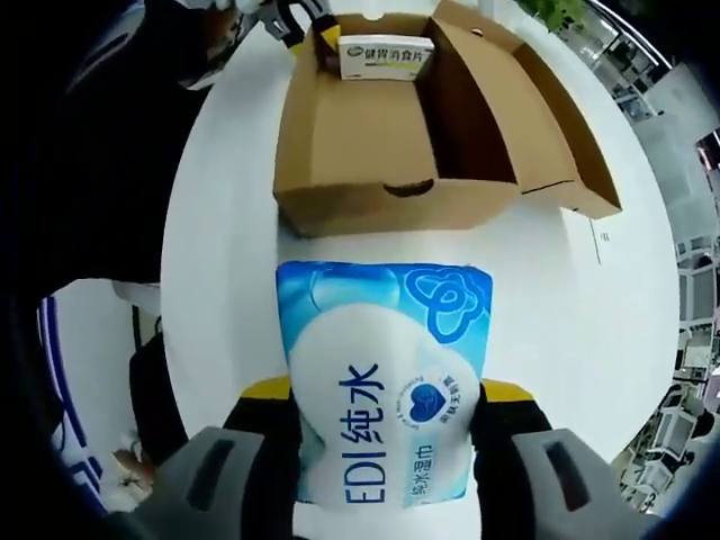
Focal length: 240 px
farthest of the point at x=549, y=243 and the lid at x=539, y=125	point at x=549, y=243
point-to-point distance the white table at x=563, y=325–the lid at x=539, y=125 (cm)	22.3
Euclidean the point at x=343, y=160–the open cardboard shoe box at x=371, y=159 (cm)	2.8
